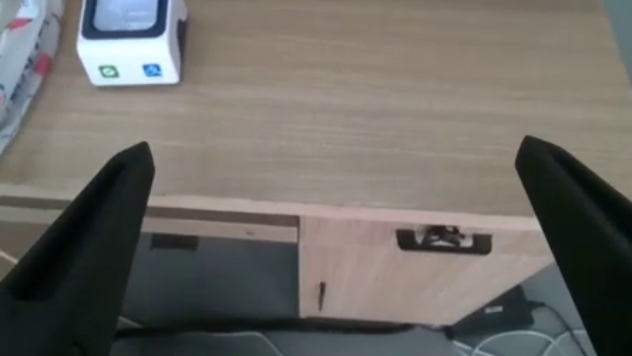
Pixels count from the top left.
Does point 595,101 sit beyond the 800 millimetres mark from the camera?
no
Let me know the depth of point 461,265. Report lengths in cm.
approx. 61 centimetres
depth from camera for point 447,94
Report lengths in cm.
approx. 49 centimetres
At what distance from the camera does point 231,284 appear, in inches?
approx. 42 inches
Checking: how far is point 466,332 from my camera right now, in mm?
approx. 1122 millimetres
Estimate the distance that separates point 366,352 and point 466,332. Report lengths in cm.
approx. 25 centimetres
